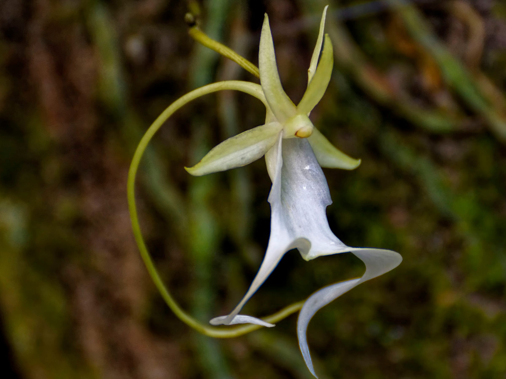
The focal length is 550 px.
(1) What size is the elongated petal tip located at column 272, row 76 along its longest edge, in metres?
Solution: 0.022 m
